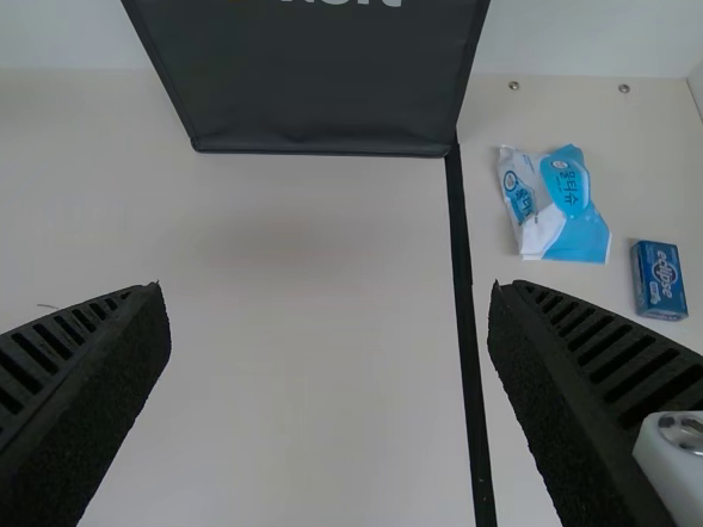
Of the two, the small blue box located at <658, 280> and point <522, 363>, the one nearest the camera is point <522, 363>.
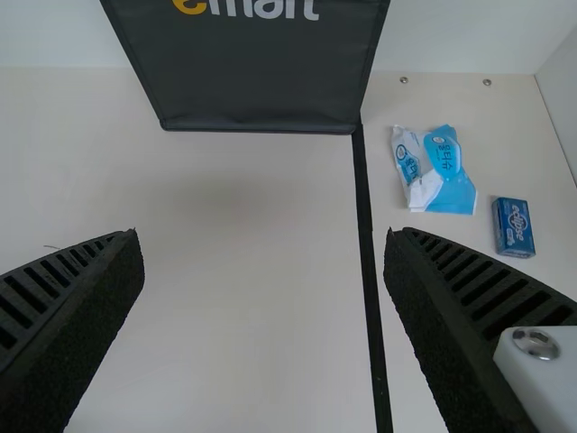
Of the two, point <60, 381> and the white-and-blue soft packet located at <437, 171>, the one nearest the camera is point <60, 381>.
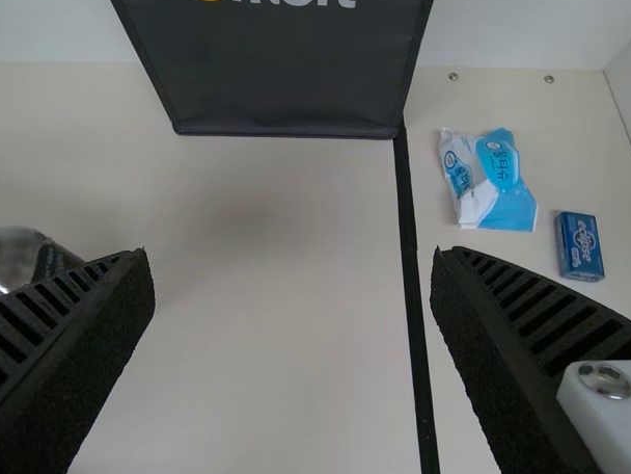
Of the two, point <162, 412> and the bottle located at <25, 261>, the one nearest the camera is the bottle located at <25, 261>.
